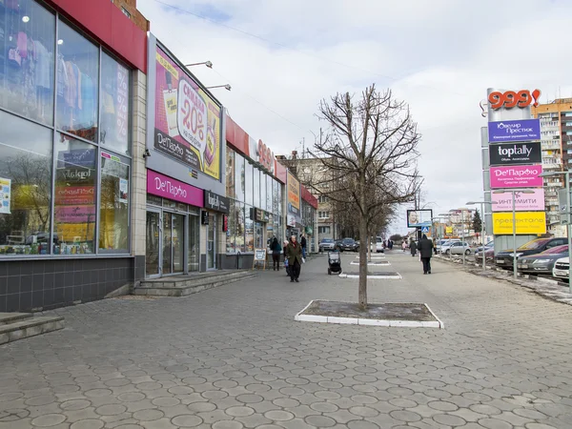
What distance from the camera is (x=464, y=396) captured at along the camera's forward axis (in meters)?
4.14

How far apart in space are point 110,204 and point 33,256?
293cm

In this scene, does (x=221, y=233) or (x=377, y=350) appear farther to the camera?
(x=221, y=233)

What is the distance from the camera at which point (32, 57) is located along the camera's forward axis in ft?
28.2

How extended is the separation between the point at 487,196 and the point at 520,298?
58.5 feet

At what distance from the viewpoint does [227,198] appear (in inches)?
748

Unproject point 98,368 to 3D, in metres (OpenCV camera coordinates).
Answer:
(-2.12, 1.74, 4.84)

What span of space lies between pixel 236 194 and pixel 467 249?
30.4 meters

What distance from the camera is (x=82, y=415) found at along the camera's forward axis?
3.50 metres

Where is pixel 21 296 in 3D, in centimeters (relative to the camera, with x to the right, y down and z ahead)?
(-486, 150, 788)

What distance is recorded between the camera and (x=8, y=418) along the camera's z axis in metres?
3.41

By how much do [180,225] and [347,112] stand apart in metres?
7.94

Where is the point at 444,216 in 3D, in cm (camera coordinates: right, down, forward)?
(1384, 21, 3741)

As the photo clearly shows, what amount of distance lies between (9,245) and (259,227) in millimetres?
17708

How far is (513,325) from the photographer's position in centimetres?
796

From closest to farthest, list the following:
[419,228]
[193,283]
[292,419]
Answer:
[292,419] < [193,283] < [419,228]

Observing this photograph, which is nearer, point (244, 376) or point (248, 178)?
point (244, 376)

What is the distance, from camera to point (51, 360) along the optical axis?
16.8ft

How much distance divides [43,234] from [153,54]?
6644 millimetres

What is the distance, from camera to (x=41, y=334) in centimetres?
654

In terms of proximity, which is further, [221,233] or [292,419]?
[221,233]

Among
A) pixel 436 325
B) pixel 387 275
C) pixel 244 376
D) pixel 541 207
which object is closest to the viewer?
pixel 244 376

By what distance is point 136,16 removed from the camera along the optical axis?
55.9 ft
